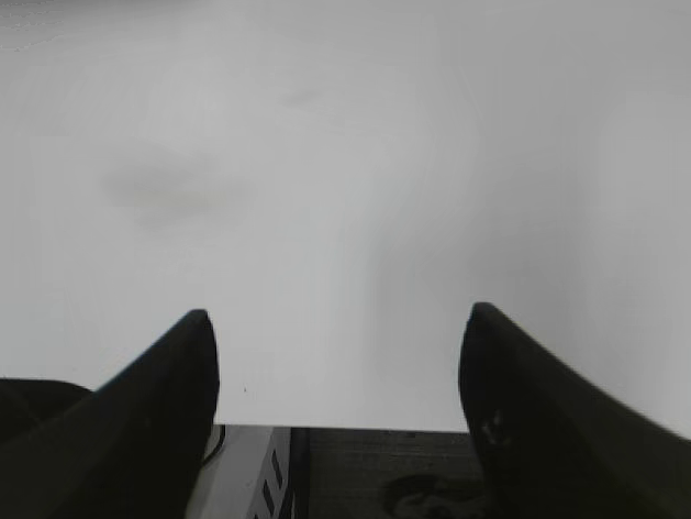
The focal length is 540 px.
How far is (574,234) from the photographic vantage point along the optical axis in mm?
292

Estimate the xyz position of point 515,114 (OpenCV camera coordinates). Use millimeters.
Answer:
(88, -75, 277)

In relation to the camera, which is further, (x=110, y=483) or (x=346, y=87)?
(x=346, y=87)

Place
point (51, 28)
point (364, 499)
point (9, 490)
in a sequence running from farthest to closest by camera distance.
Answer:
point (364, 499) > point (51, 28) > point (9, 490)

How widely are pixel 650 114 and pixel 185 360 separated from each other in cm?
27.5

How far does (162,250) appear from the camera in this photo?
0.954 ft

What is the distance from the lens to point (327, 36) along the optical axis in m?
0.266

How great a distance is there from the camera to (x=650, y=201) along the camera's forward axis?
0.289m

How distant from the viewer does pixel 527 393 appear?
87mm

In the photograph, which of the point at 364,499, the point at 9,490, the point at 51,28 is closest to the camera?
the point at 9,490

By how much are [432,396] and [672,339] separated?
13.9 centimetres

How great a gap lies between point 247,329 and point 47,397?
0.397ft

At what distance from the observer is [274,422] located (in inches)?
12.43

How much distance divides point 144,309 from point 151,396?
0.229 m

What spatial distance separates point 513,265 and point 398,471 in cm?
91.8

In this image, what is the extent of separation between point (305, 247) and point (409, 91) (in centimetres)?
9.8

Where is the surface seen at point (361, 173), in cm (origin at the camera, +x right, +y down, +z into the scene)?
(0.9, -4.6, 28.3)

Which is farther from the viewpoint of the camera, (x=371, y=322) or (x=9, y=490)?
(x=371, y=322)

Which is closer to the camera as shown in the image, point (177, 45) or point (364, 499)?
point (177, 45)

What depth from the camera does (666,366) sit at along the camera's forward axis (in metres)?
0.311

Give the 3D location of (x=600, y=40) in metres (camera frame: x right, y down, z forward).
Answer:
(0.128, -0.110, 0.269)

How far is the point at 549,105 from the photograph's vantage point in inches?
10.86

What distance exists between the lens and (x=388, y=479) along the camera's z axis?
111.3 cm
